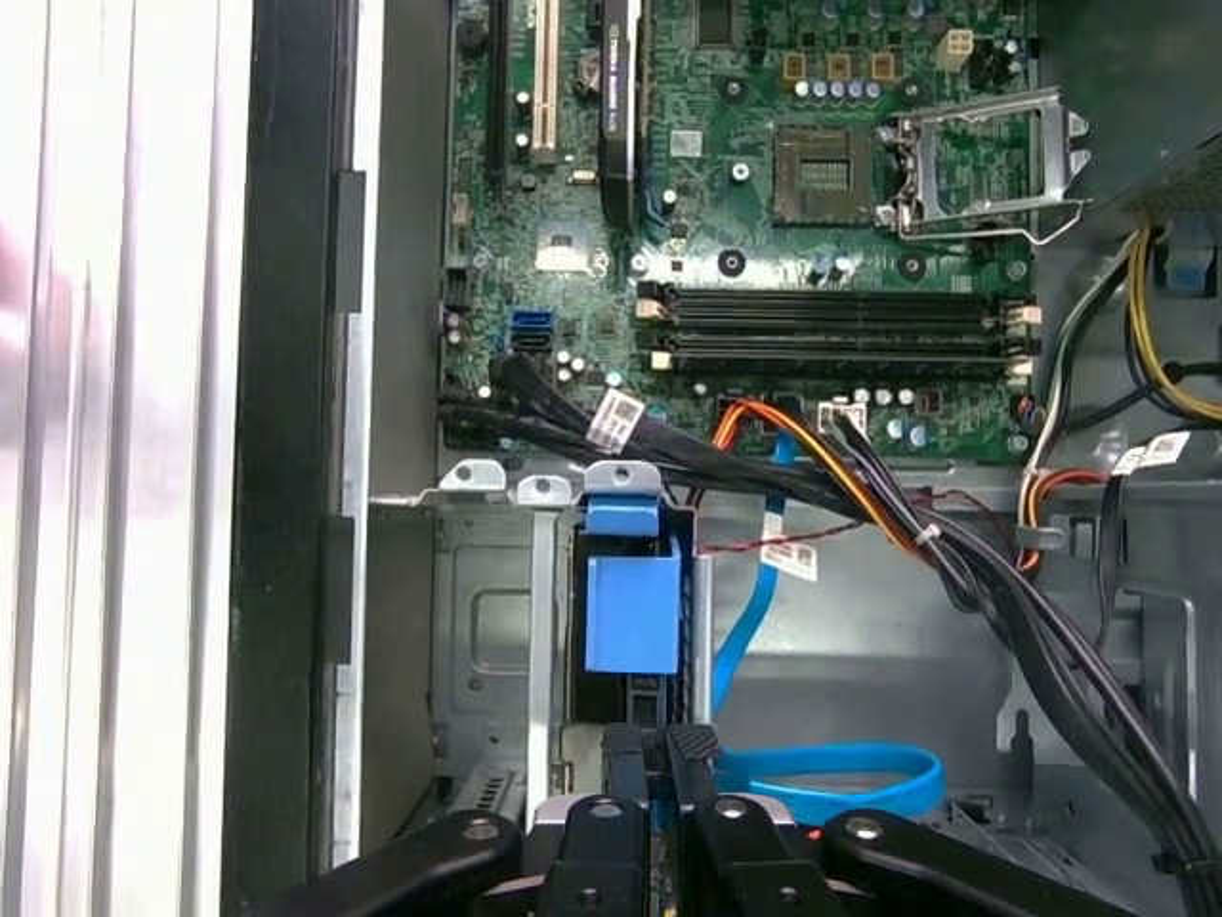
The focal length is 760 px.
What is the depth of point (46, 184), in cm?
34.5
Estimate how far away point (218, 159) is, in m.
0.345
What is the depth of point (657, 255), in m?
0.317
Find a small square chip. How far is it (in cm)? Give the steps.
Position in the image: (821, 163)
Edges: (774, 175), (871, 175)
Size in pixels = 871 - 774 = 97 px
Actual size ≈ 4.1 cm
Depth = focal length · actual size / size in pixels = 760 · 4.1 / 97 = 32.1 cm
